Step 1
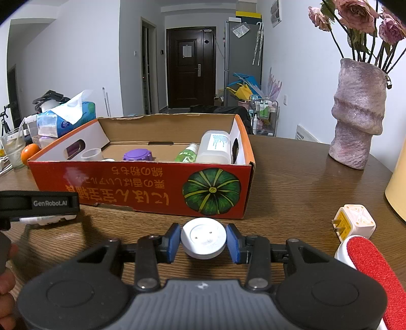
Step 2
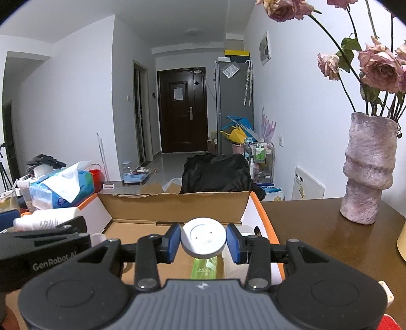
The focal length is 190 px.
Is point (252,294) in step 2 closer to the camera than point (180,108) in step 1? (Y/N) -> Y
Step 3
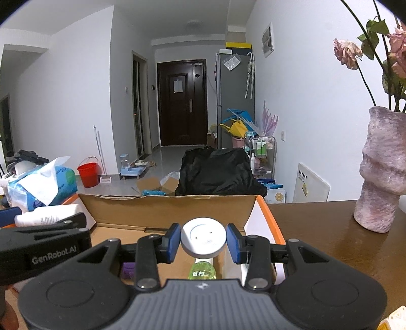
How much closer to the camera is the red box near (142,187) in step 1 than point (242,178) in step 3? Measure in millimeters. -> 1109 mm
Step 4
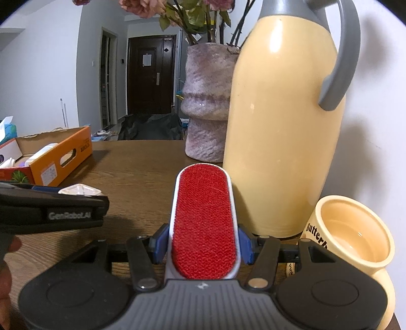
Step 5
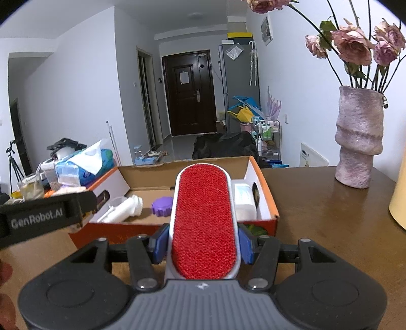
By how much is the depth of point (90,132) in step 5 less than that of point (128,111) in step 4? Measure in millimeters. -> 1768 mm
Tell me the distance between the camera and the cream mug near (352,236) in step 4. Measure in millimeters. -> 156 mm
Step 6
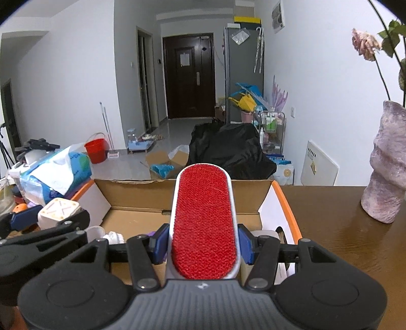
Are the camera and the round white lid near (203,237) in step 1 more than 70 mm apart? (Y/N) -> Y
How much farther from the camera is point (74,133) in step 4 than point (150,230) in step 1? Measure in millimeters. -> 123 mm
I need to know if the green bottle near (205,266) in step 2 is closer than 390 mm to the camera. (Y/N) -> Y
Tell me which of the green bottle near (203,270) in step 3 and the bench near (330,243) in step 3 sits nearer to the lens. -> The green bottle
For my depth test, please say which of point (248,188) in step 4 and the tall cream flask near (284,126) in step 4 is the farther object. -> Point (248,188) in step 4
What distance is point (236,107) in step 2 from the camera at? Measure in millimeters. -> 2676 mm
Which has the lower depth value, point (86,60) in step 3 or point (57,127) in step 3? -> Point (86,60) in step 3
